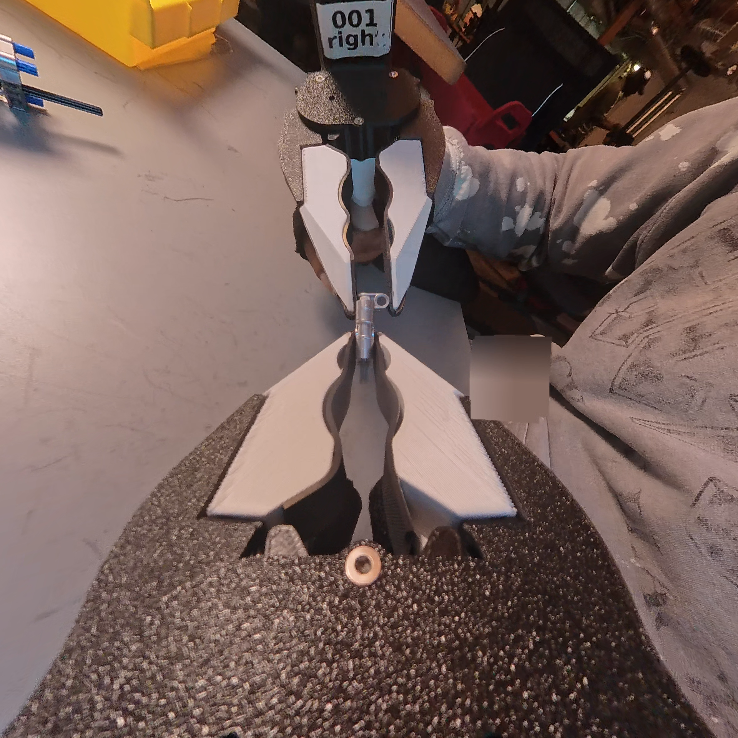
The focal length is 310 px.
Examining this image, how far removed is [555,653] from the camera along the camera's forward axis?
43 mm

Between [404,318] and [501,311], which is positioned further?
[501,311]

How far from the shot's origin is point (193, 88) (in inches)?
11.87

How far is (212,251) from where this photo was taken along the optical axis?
219 millimetres

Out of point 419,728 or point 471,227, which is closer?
point 419,728

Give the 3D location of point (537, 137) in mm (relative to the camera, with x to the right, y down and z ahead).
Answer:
(577, -791, 1057)

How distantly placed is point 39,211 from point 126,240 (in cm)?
3.8

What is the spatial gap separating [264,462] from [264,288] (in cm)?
18.1

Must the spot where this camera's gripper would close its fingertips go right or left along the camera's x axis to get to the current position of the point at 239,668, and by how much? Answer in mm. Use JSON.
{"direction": "left", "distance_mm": 17}

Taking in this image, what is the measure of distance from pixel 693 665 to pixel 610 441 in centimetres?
12.0

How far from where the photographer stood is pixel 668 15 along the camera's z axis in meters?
4.228

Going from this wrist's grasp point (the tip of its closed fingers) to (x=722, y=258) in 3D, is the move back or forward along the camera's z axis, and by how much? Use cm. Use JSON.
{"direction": "forward", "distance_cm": 4.9}

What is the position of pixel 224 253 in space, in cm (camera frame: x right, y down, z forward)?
(-10.4, -8.4, 22.3)

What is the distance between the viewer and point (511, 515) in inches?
2.53

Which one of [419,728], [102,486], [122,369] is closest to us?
[419,728]

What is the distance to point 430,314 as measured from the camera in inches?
13.19

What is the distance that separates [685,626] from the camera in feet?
0.543

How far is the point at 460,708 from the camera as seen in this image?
0.038 meters

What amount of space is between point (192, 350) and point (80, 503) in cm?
8.5

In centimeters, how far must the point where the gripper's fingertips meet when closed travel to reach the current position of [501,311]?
44.1

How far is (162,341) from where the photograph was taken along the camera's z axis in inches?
6.69

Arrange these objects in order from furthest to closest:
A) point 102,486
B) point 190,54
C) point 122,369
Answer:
point 190,54 > point 122,369 > point 102,486

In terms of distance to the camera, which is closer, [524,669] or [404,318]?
[524,669]

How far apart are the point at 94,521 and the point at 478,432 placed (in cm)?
15.0

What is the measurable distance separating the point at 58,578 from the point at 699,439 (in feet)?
1.000

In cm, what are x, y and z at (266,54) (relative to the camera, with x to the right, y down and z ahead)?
(-14.3, -44.2, 43.5)

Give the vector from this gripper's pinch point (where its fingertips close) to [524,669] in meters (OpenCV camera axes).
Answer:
(0.021, 0.055, -0.111)
